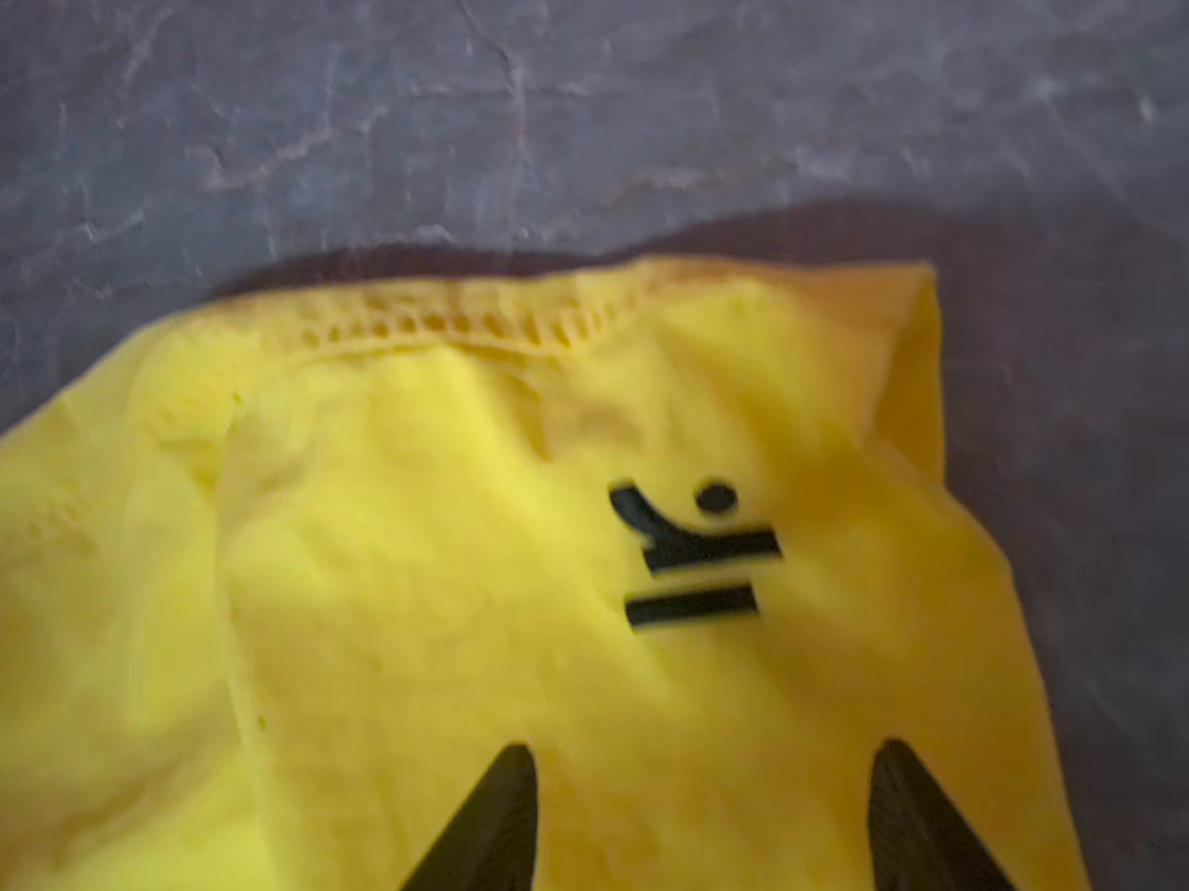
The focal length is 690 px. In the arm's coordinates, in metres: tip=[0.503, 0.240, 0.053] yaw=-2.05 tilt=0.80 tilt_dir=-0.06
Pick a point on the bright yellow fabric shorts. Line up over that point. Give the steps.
Bright yellow fabric shorts: pixel (123, 705)
Where the gripper would land: (740, 750)
Offset right in the picture ≈ -0.154 m
Offset up in the picture ≈ 0.000 m
Picture right, in the arm's axes = (cos(yaw), sin(yaw)) = (cos(-2.05), sin(-2.05)) = (-0.461, -0.887)
Picture up, in the arm's axes = (-sin(yaw), cos(yaw)) = (0.887, -0.461)
Move = offset right · picture right + offset up · picture up = -0.154 · (-0.461, -0.887) + 0.000 · (0.887, -0.461) = (0.071, 0.137) m
Target = tip + move = (0.503, 0.240) + (0.071, 0.137) = (0.574, 0.377) m
Distance to move = √(0.071² + 0.137²) = 0.154 m
Lined up before moving (within 0.02 m)? 0.154 ≥ 0.02, so no
